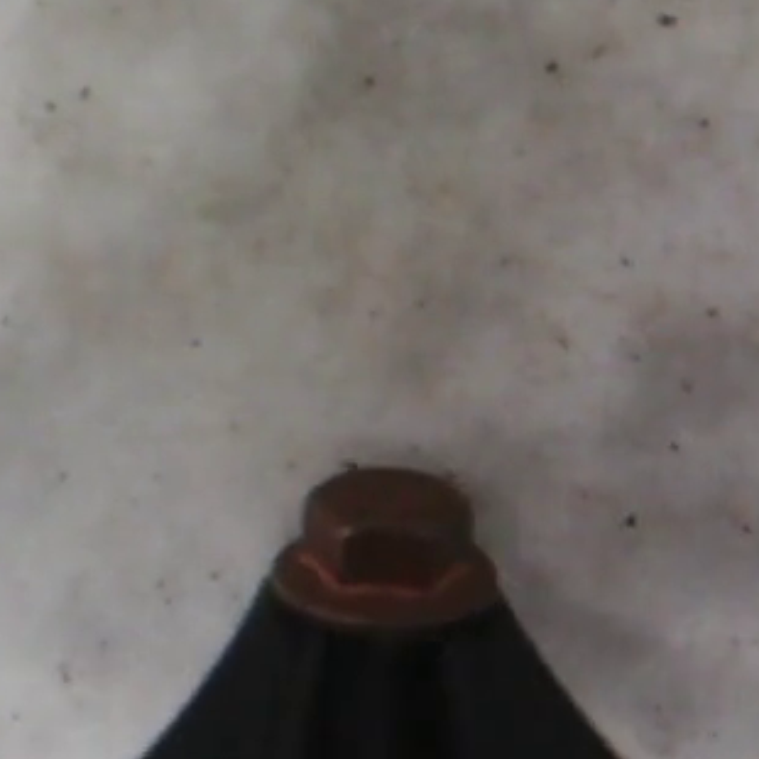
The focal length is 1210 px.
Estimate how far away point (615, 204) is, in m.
0.112
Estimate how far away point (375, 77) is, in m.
0.109
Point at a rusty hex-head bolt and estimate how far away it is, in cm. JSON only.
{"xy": [388, 557], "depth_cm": 10.7}
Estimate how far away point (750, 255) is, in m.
0.113
